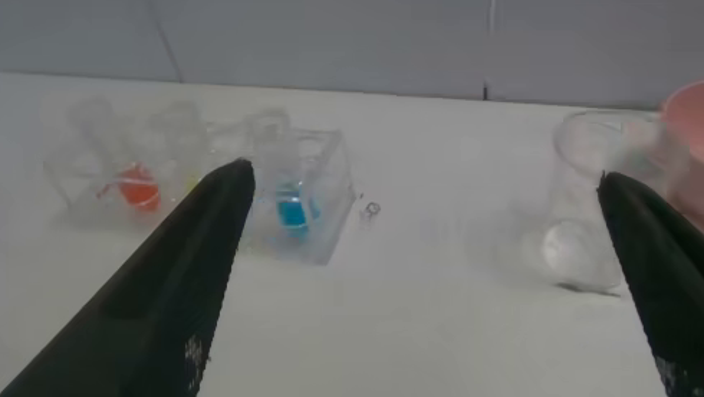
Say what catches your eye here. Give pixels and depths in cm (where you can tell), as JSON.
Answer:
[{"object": "container", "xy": [585, 209]}, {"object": "red tube", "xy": [140, 190], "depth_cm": 42.5}, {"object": "blue tube", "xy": [295, 207], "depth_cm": 35.7}]

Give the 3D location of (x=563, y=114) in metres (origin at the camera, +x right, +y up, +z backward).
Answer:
(0.229, 0.090, -0.486)

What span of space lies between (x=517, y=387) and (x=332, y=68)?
0.405 m

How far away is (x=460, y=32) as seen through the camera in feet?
1.574

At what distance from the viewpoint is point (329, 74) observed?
56.3 cm

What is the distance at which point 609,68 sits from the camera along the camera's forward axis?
455 millimetres

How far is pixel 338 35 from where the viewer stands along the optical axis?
1.721 feet

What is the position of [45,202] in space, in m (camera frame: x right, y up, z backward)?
(-0.312, -0.004, -0.498)

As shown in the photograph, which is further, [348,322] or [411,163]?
[411,163]

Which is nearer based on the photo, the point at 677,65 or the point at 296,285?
the point at 296,285

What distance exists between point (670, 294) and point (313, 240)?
316 millimetres

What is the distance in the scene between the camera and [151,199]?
1.402ft

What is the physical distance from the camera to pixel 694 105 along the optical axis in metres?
0.375

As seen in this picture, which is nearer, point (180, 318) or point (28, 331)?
point (180, 318)

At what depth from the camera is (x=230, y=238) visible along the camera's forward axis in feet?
0.355

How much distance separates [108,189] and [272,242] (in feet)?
0.692

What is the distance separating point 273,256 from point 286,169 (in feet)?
0.262

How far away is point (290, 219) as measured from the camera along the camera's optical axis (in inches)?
14.37
